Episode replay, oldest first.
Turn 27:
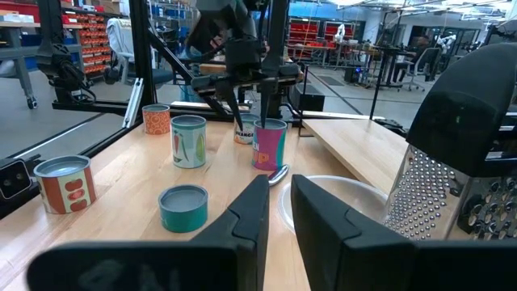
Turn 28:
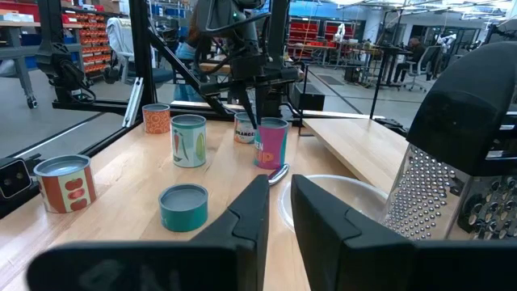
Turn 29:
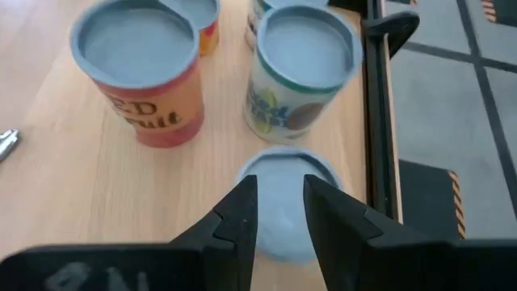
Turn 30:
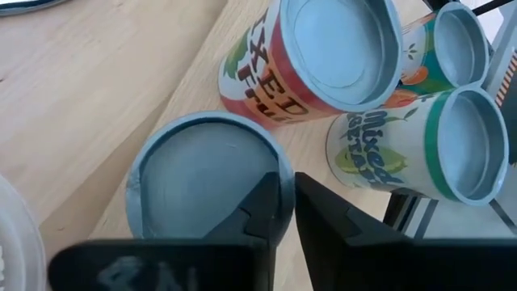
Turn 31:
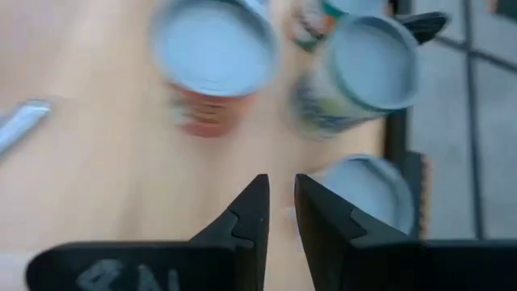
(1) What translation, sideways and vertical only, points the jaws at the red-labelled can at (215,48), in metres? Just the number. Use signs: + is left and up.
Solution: 0.033, 0.055
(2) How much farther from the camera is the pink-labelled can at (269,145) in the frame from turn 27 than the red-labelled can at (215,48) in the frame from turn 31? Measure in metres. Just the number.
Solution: 0.342
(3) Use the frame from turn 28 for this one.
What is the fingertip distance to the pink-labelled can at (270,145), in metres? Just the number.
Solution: 0.375
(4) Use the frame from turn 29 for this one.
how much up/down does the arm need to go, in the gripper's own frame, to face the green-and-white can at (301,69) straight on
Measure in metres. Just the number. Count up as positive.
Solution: 0.044
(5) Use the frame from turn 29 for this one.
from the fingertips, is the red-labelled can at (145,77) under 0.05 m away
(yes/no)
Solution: no
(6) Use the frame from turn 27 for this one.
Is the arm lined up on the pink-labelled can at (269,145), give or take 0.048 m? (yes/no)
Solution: no
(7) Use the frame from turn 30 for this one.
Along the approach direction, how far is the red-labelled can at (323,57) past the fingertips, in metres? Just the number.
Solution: 0.020
